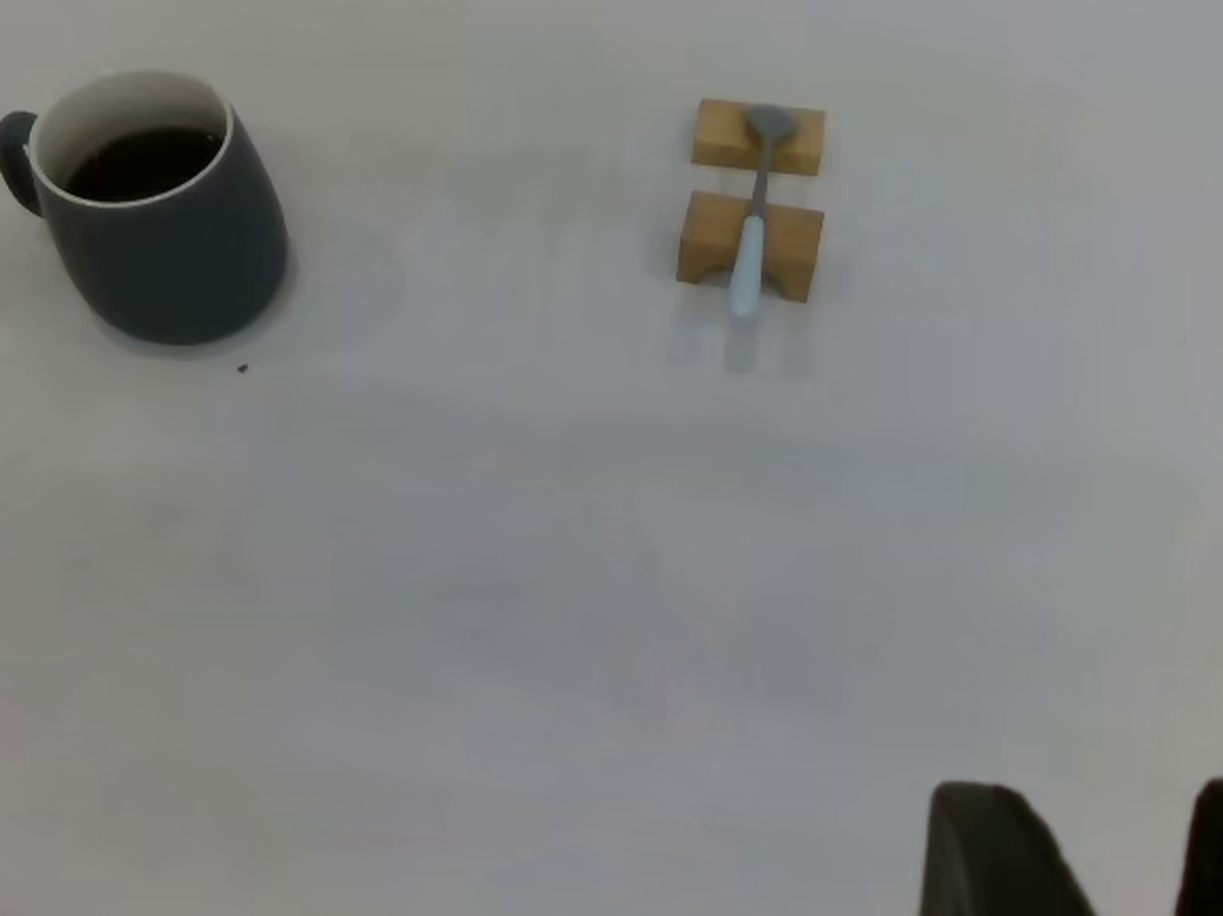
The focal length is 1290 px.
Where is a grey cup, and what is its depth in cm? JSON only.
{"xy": [181, 266], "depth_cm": 53.2}
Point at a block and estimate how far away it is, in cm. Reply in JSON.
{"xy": [725, 143], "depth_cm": 62.6}
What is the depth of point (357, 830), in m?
0.470
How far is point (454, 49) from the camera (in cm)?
66.8
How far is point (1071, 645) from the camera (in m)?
0.509
